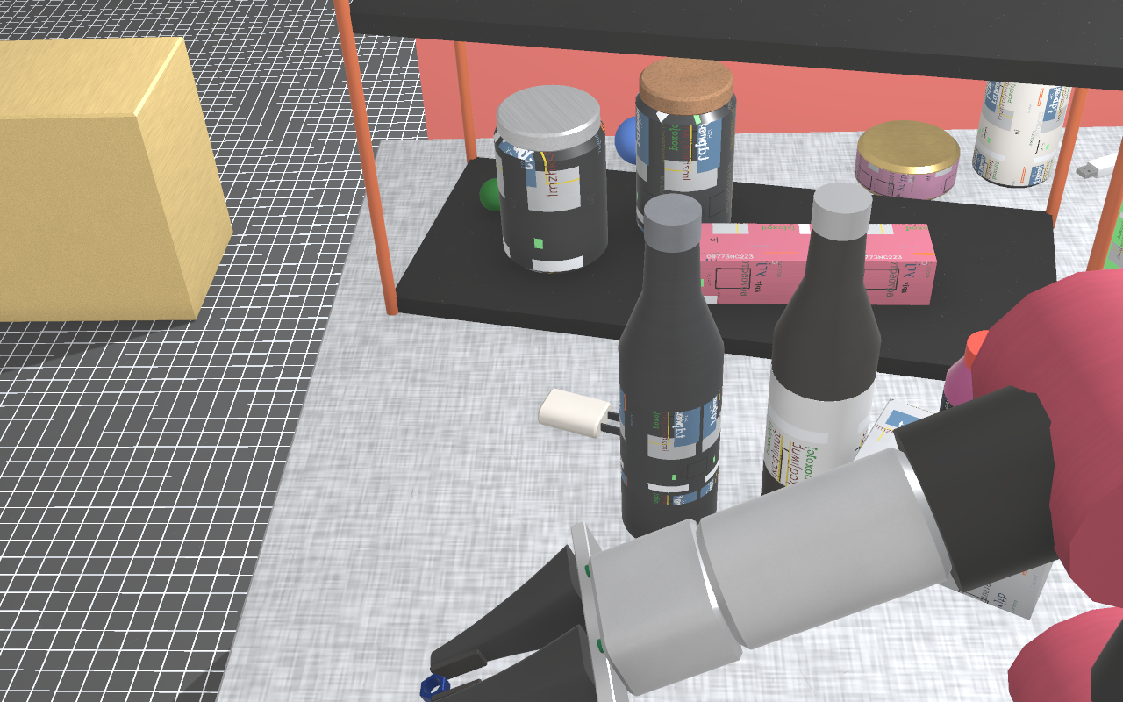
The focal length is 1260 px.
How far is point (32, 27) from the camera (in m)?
2.985
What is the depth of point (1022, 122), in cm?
102.8
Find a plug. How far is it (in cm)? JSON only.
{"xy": [1097, 167], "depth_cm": 107.3}
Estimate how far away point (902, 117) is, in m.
1.472
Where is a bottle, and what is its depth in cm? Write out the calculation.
Location: (824, 348)
Opposite edges: (774, 336), (880, 345)
Size in pixels = √((880 - 774)² + (345 - 336)²) = 106 px
Real size ≈ 5.8 cm
Distance = focal length · real size / size in pixels = 1260 · 5.8 / 106 = 68.9 cm
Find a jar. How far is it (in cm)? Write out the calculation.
Location: (686, 135)
Opposite edges: (636, 144), (733, 144)
Size in pixels = 733 - 636 = 97 px
Real size ≈ 7.3 cm
Distance = focal length · real size / size in pixels = 1260 · 7.3 / 97 = 94.8 cm
